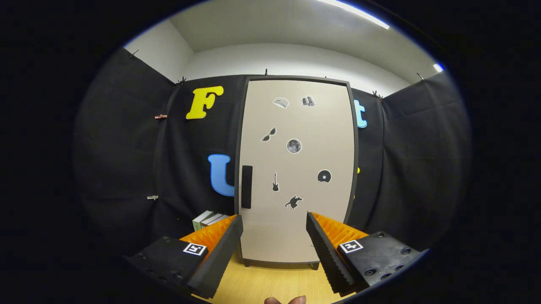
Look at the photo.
Seen from the camera, pixel (263, 206) lies at a depth of 41.4 cm.
The 3D distance between pixel (363, 214) and pixel (209, 72) comes to 203.1 cm.
Pixel (314, 71) has a depth from the camera of 97.5 cm.
Along the camera's viewing axis, pixel (270, 71) is 97.2 cm out.
